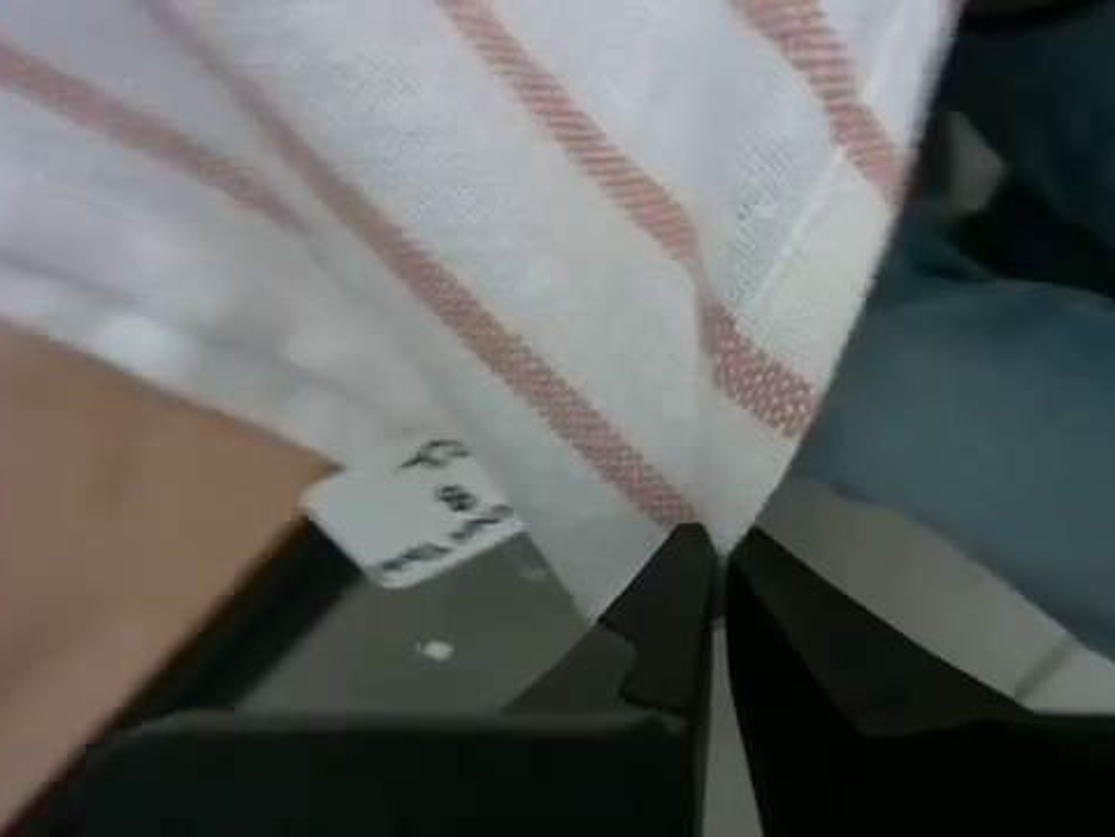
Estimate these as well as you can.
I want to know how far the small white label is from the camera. 161mm
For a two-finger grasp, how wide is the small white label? 36mm
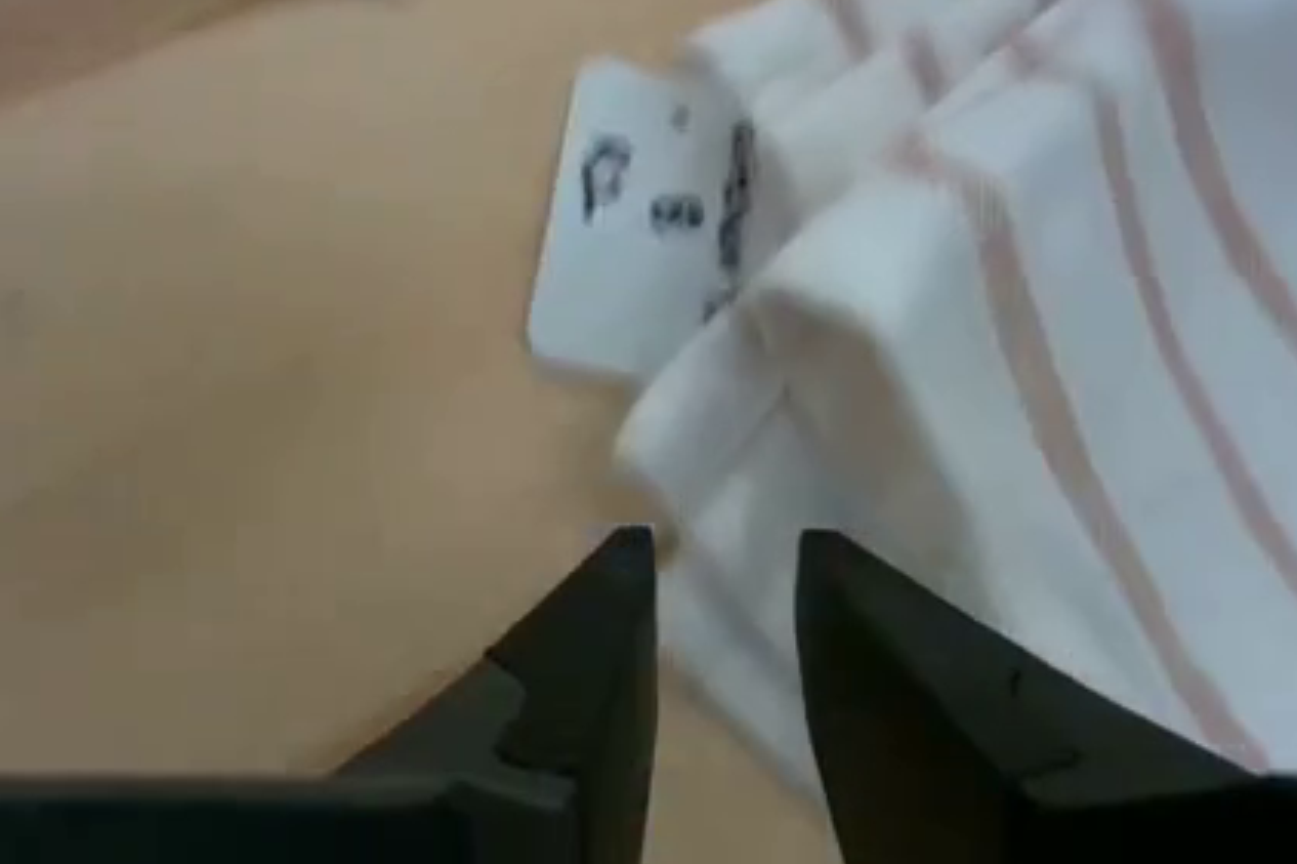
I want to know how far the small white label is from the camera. 147mm
